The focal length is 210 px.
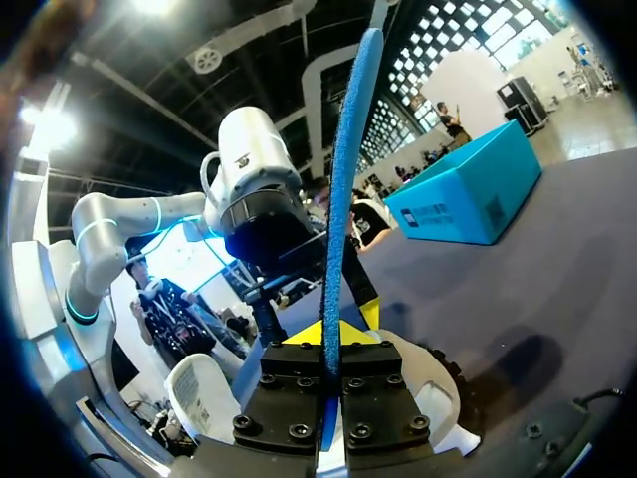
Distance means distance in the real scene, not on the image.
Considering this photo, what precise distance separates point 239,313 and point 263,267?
4157mm

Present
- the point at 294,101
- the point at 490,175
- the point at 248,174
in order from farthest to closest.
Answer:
1. the point at 294,101
2. the point at 490,175
3. the point at 248,174

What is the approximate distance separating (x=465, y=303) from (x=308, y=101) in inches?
279.13

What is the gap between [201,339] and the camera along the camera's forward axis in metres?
1.224

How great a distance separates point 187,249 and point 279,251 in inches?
74.52

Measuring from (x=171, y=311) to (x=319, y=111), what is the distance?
7.244 metres

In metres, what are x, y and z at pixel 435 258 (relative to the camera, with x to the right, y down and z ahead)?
(0.211, 0.028, 0.395)

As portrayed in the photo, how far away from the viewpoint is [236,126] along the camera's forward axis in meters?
0.250

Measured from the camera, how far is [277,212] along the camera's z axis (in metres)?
0.156

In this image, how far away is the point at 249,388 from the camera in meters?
0.362

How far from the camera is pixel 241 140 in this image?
23.6 cm

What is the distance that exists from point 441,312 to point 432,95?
22.011 feet

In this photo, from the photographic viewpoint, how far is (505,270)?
0.210 m

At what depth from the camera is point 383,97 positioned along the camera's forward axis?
6303 millimetres

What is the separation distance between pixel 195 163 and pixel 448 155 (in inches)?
259.04

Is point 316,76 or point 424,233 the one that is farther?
point 316,76

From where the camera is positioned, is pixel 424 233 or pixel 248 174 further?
pixel 424 233

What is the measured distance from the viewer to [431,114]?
203.24 inches

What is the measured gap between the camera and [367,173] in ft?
23.997

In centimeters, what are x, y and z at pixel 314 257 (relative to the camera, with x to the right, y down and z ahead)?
(-1.9, 1.2, 20.9)

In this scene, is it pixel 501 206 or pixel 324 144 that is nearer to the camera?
pixel 501 206

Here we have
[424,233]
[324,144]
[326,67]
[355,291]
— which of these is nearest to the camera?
[355,291]

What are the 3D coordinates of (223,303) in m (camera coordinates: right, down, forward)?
(-2.273, 1.215, 3.829)
